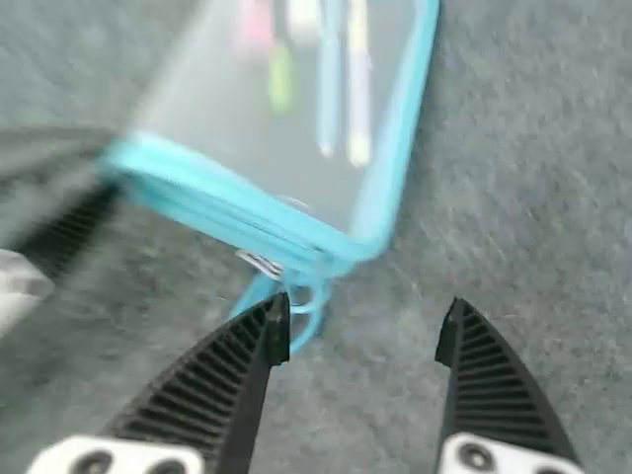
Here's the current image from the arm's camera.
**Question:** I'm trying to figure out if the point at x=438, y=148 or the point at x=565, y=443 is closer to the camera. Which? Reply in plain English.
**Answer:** The point at x=565, y=443 is closer.

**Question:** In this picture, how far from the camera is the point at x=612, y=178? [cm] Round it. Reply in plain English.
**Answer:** 31 cm from the camera.

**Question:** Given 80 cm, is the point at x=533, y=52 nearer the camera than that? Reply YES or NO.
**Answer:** YES.

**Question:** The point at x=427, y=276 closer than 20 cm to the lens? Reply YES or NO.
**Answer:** NO.

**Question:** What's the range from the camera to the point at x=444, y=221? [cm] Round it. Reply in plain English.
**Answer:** About 29 cm.

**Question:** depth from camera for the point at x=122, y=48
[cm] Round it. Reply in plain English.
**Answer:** Looks like 28 cm.

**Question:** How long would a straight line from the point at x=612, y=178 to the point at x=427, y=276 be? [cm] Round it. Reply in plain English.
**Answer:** Looks like 15 cm.

